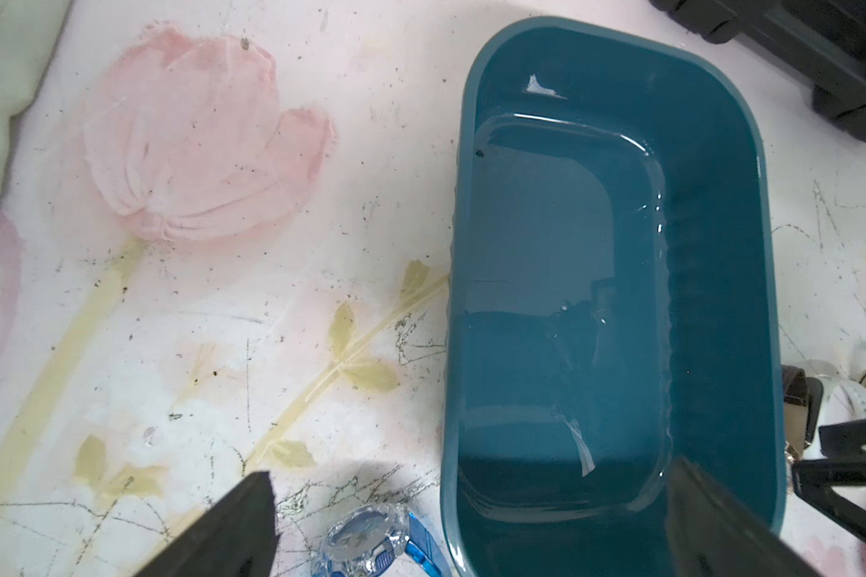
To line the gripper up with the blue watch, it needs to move 1.6 inches to the left.
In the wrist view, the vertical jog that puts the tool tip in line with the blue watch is 3.6 inches down.
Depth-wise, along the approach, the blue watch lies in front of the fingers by 1.9 inches.
